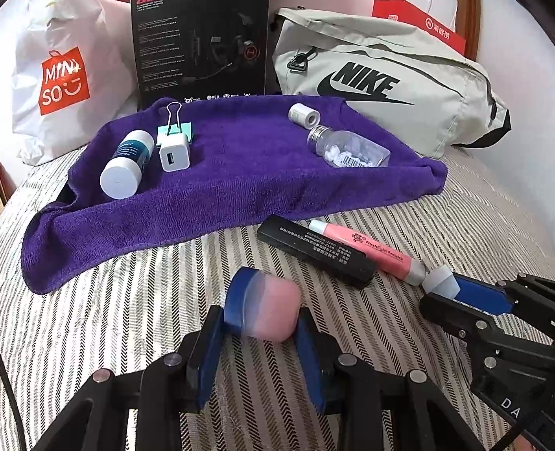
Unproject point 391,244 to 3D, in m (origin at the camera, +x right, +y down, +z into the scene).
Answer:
(0.088, 0.012, 0.171)

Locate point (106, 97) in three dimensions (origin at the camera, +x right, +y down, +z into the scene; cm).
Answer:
(-24.5, -20.3, 25.5)

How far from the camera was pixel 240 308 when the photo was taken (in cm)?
10.4

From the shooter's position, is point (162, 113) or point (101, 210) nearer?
point (101, 210)

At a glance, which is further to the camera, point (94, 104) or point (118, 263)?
point (94, 104)

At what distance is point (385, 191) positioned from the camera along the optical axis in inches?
7.39

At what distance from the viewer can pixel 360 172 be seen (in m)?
0.169

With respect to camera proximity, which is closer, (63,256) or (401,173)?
(63,256)

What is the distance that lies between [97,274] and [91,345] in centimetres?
5.2

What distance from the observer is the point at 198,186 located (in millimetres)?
140

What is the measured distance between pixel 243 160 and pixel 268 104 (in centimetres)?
13.2

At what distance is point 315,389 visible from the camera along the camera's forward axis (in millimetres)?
67

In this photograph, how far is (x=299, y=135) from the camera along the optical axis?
282 millimetres

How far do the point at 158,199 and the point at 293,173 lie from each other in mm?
87

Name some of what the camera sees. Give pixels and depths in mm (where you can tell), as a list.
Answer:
- white roll (303, 114): 284 mm
- purple towel (247, 164): 221 mm
- white charger (172, 152): 198 mm
- clear bottle (347, 149)
- translucent pink cap (267, 311): 107 mm
- white bottle (127, 163): 165 mm

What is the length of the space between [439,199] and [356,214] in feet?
0.406

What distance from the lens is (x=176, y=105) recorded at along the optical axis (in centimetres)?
24.3

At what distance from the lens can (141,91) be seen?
12.07 inches
